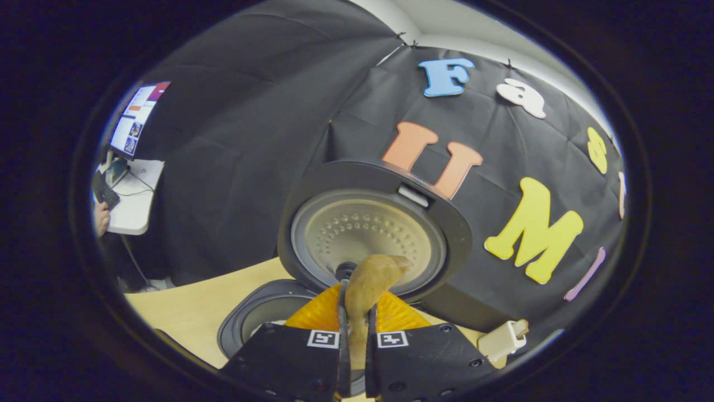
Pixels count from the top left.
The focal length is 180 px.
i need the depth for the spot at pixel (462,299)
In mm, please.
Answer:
About 491 mm from the camera.
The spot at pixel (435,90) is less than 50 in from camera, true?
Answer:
Yep
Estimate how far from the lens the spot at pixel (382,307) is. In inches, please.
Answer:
That's 4.1 in.
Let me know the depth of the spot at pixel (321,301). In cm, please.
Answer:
I'd say 11.4 cm.
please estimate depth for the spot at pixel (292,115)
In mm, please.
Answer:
The depth is 601 mm.
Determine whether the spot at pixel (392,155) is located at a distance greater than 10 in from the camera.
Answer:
Yep
